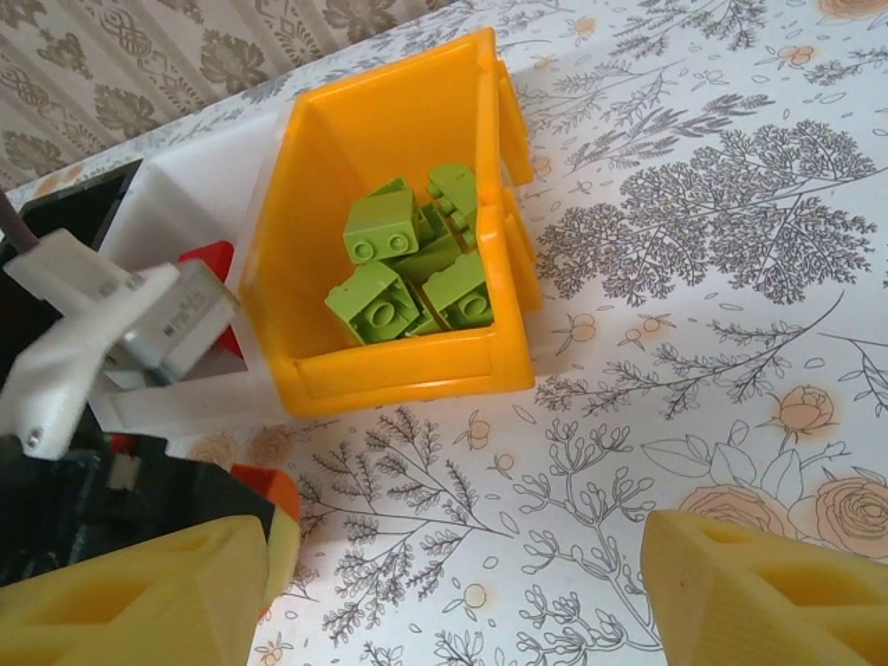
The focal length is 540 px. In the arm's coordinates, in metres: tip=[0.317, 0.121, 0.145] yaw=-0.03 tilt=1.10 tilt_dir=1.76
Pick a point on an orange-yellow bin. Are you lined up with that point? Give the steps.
Orange-yellow bin: at (423, 111)
Spot straight below the gripper: (598, 624)
Error right in the image ≈ -0.041 m
Error up in the image ≈ 0.251 m
Image right, in the arm's axes = (cos(yaw), sin(yaw)) = (cos(-0.03), sin(-0.03)) = (1.000, -0.030)
Image up, in the arm's axes = (-sin(yaw), cos(yaw)) = (0.030, 1.000)
Move = error right × image right + error up × image up = -0.041 × (1.000, -0.030) + 0.251 × (0.030, 1.000) = (-0.033, 0.252) m
Target = tip + move = (0.317, 0.121) + (-0.033, 0.252) = (0.284, 0.373) m
Distance to move = √((-0.033)² + 0.252²) = 0.254 m
Lined up (within 0.02 m)? 0.254 ≥ 0.02, so no
